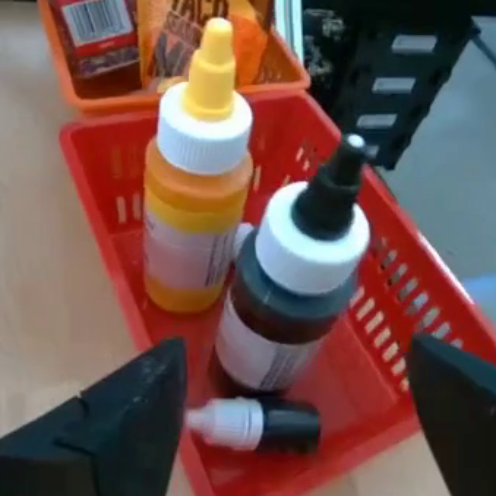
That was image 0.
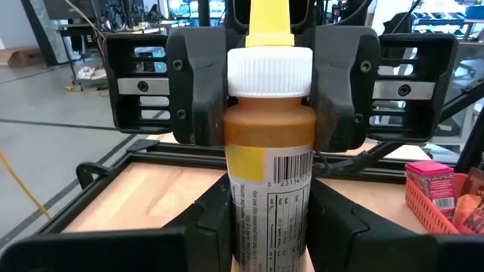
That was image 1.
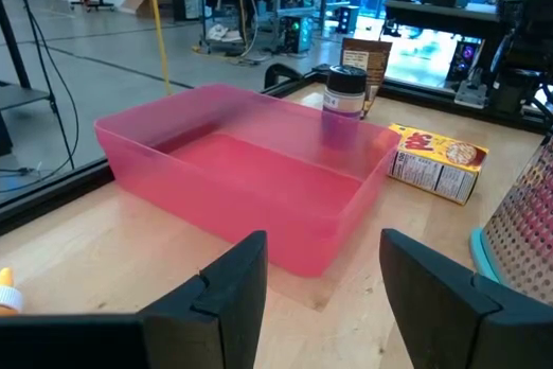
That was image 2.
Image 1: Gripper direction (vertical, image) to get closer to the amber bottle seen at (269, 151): up.
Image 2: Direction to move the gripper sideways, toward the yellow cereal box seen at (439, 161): right.
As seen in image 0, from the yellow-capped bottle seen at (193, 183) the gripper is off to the right.
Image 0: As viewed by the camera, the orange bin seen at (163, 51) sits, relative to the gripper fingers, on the left.
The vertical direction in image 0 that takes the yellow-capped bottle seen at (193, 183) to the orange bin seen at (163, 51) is up.
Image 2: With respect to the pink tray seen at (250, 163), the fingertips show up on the right side of the frame.
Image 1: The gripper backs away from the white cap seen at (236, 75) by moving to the right.
